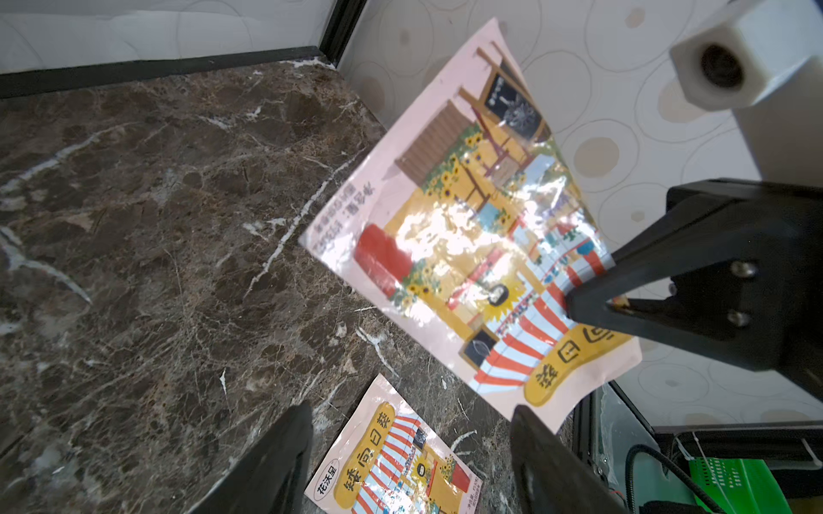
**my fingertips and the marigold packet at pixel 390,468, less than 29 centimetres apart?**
Yes

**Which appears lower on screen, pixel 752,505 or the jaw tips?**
Pixel 752,505

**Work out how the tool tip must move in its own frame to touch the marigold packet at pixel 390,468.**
1.6 centimetres left / 20.8 centimetres down / 10.0 centimetres forward

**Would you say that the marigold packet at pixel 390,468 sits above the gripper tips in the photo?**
No

